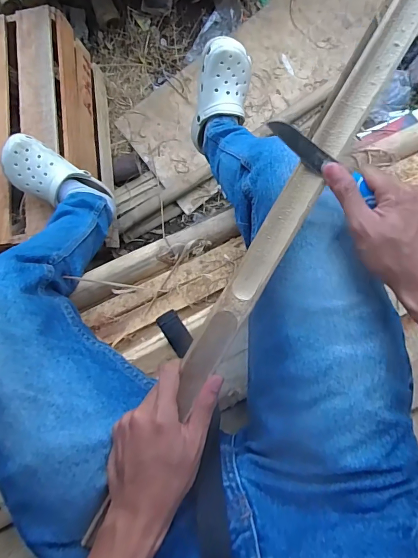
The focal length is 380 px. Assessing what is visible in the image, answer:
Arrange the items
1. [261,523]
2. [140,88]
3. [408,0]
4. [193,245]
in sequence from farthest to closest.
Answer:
[140,88] → [193,245] → [261,523] → [408,0]

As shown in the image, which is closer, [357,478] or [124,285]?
[357,478]

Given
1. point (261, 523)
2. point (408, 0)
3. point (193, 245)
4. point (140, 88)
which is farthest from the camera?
point (140, 88)

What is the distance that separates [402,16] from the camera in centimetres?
28.3

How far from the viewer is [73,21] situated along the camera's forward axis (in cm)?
110.5

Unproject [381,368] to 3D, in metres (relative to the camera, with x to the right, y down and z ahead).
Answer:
(0.158, 0.074, 0.374)

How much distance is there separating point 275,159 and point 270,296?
141 mm

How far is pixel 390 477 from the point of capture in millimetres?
379

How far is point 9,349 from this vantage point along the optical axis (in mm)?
400

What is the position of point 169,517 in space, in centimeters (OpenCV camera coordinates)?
(-3.2, 18.8, 37.2)

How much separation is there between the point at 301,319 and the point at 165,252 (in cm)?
24.9

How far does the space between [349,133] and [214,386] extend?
25.8 cm

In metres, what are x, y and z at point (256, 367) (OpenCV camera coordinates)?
(0.049, 0.081, 0.416)

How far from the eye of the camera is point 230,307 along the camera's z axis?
364 millimetres

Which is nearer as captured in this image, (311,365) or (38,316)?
(311,365)

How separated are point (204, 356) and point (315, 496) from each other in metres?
0.15

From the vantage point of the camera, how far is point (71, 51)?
2.948 feet

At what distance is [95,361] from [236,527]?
0.20 meters

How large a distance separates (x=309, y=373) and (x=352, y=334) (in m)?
0.05

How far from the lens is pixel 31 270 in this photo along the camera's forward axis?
0.45m

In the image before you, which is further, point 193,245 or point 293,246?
point 193,245

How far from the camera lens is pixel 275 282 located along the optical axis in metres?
0.39

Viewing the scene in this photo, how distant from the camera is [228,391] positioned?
0.48 metres
